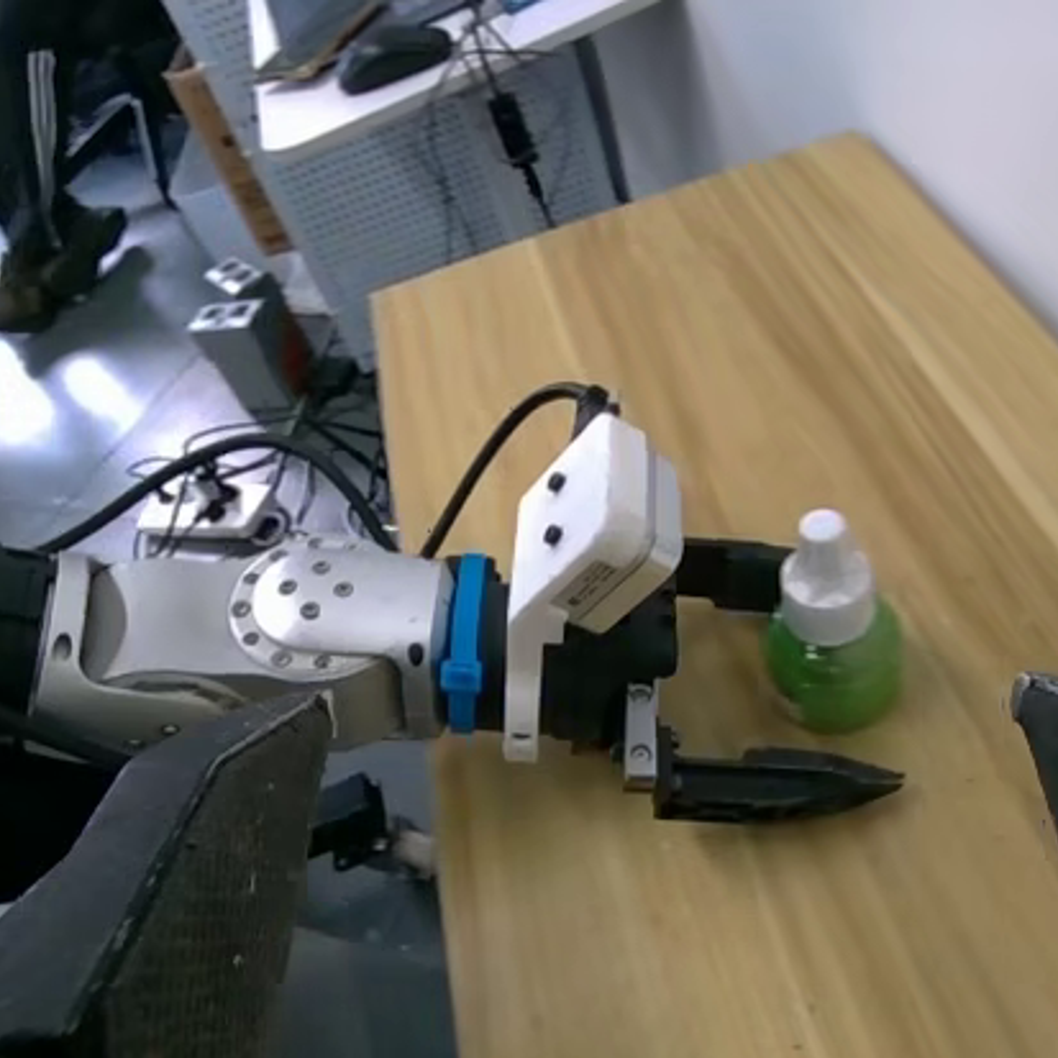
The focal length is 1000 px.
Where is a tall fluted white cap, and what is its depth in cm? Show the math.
Position in the image: (826, 608)
Edge pixels: (782, 578), (872, 578)
Size in the image = 872 - 782 = 90 px
Actual size ≈ 2.7 cm
Distance from the camera = focal length × actual size / size in the image = 1000 × 2.7 / 90 = 30.0 cm
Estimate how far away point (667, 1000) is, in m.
0.30
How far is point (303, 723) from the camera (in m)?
0.09
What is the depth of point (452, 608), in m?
0.31
